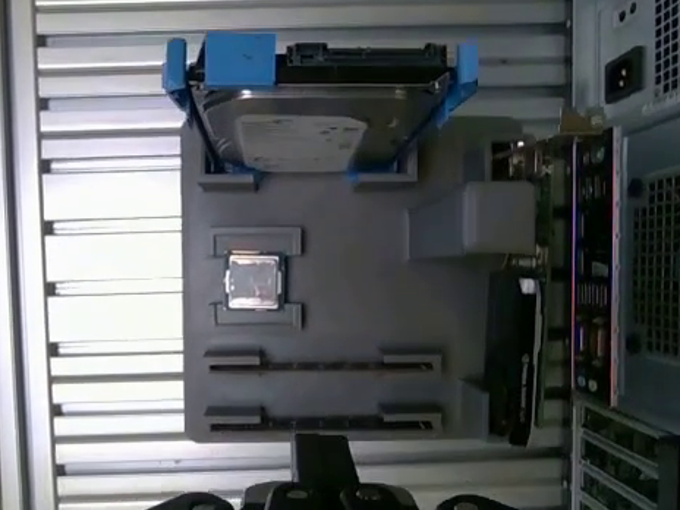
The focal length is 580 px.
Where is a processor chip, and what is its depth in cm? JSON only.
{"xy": [254, 274], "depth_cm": 35.6}
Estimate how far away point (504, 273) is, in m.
0.319
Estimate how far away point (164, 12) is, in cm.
36.7
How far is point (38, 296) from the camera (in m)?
0.373
